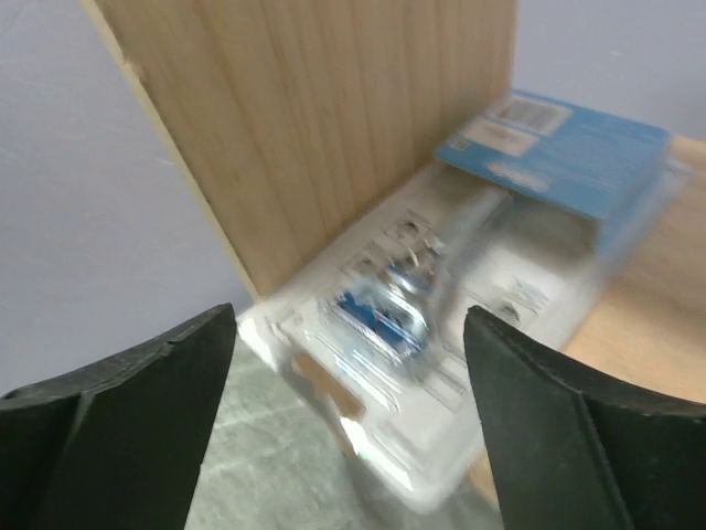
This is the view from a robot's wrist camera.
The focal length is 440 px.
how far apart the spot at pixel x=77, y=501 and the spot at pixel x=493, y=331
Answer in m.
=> 0.097
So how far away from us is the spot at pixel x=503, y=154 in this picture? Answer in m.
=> 0.188
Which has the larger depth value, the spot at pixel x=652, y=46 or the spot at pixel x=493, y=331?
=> spot at pixel x=652, y=46
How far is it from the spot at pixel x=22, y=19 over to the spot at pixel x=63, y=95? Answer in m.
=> 0.046
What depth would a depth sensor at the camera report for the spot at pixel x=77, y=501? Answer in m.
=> 0.071
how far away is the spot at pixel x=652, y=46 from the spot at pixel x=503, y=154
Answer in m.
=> 0.443
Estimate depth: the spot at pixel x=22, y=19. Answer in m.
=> 0.261
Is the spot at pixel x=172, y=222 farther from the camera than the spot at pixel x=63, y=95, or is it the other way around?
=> spot at pixel x=172, y=222
